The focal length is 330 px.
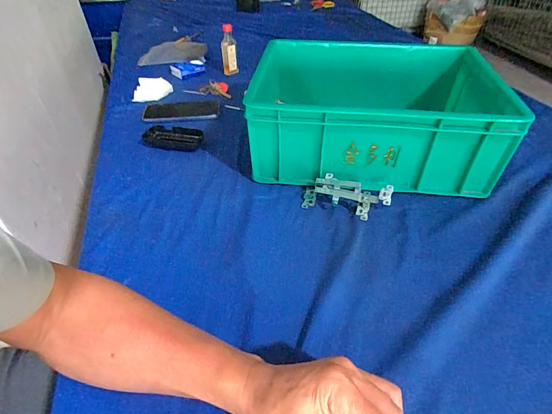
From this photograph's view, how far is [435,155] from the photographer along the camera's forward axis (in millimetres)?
496

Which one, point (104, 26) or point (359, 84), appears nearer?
point (359, 84)

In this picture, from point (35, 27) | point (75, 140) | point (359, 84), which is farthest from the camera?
point (75, 140)

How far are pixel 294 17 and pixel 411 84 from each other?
2.867ft

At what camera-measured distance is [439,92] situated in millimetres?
684

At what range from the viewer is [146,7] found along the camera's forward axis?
4.559 ft

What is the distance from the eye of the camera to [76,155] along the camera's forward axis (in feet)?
3.64

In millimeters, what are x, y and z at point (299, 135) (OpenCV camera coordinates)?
(35, -108, 500)

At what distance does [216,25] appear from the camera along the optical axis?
3.830 ft

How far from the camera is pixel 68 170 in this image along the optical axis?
1061mm

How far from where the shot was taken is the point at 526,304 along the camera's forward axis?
390 mm

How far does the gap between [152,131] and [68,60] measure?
0.69m

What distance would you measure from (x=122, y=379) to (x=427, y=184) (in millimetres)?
487

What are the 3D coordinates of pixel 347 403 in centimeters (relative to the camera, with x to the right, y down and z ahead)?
(5.2, 14.1, 24.0)

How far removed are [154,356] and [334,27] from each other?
1.46m

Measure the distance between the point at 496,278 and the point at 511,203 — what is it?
0.17 m

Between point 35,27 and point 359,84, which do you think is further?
point 35,27

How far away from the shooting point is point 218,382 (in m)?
0.29

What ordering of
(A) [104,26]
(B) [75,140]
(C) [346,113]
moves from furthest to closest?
1. (A) [104,26]
2. (B) [75,140]
3. (C) [346,113]

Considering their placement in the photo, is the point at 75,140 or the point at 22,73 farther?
the point at 75,140

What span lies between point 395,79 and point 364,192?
31.1cm

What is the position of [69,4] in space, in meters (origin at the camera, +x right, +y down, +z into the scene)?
(-0.741, -0.730, 1.225)

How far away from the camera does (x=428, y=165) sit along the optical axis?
1.672 feet
